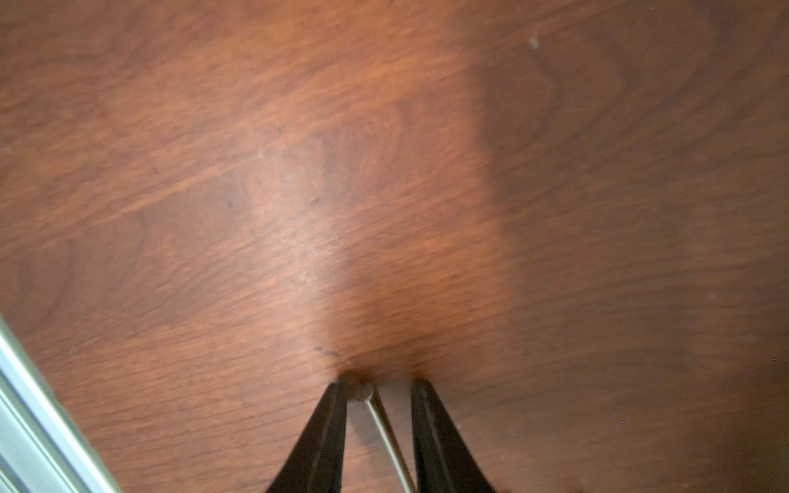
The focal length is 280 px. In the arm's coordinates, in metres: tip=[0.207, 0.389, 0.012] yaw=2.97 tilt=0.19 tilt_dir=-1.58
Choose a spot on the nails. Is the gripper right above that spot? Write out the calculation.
Nails: pixel (380, 423)
Spot straight below the gripper: (387, 402)
Offset right in the image ~ -0.001 m
Offset up in the image ~ -0.004 m
Image right, in the arm's axes = (cos(yaw), sin(yaw)) = (cos(2.97), sin(2.97)) = (-0.985, 0.171)
Image up, in the arm's axes = (-sin(yaw), cos(yaw)) = (-0.171, -0.985)
Move = offset right * image right + offset up * image up = -0.001 * (-0.985, 0.171) + (-0.004) * (-0.171, -0.985) = (0.002, 0.004) m
New position = tip + move = (0.207, 0.389) + (0.002, 0.004) = (0.209, 0.393) m
Distance to move = sqrt(0.002**2 + 0.004**2) = 0.004 m
Lined up (within 0.02 m)? 0.004 < 0.02, so yes
